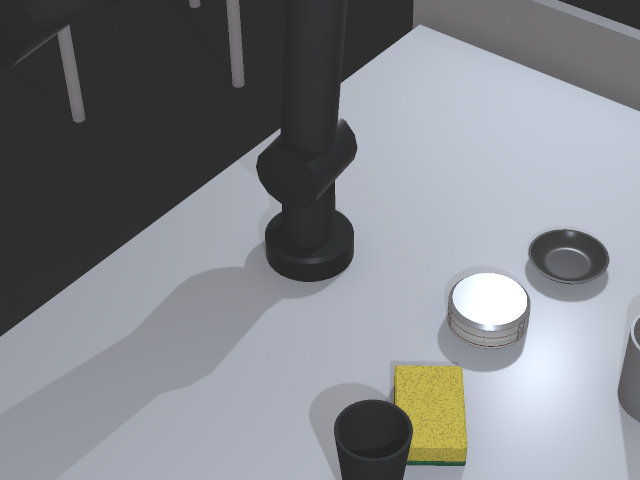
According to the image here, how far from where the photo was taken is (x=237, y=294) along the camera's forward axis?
1361mm

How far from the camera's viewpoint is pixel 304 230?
1.346 m

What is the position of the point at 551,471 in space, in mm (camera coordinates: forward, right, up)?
(1177, 217, -217)

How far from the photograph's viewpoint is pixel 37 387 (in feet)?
4.151

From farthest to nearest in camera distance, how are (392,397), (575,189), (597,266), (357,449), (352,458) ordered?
(575,189) → (597,266) → (392,397) → (357,449) → (352,458)

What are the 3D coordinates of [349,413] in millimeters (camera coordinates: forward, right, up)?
(1111, 26, -154)

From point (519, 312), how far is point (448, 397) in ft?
0.443

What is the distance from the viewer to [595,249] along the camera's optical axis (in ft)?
4.559

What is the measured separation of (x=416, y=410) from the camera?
3.925 feet

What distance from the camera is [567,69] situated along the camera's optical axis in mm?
1636

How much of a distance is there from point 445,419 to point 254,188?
1.418ft

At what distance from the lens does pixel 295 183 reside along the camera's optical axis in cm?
128.7

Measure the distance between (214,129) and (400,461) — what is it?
1.820 m

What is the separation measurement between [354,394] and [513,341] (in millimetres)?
176

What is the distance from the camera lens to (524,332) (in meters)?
1.300

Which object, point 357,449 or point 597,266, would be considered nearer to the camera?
point 357,449

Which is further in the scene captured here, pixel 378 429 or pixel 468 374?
pixel 468 374
